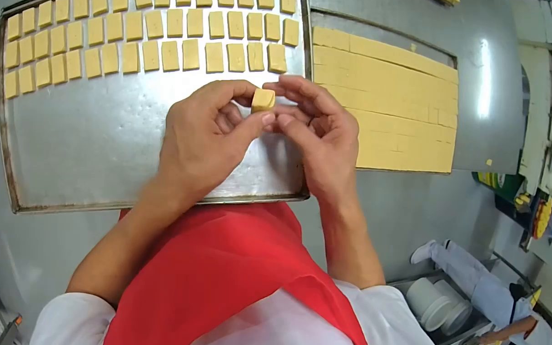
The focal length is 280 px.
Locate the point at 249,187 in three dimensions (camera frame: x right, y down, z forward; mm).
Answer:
(-37, 20, 386)

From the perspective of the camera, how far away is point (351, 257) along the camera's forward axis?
13.71 inches

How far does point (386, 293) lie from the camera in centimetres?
34.9

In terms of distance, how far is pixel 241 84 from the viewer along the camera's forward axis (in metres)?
0.266

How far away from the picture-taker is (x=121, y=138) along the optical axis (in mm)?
318

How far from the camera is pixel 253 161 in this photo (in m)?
0.380

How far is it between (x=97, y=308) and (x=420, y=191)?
1788mm

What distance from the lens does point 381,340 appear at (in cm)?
22.8

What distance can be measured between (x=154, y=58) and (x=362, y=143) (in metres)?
0.413

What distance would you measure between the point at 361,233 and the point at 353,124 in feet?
0.431

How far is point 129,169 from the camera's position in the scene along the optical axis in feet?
1.075

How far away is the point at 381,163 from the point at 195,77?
42.3 cm

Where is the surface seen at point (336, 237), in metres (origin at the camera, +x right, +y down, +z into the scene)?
(0.080, 0.080, 0.348)

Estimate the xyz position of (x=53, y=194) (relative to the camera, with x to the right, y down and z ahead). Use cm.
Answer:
(-30.5, 1.9, 29.8)

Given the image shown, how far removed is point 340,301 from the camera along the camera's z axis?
0.904 feet

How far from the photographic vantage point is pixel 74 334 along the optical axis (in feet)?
0.574
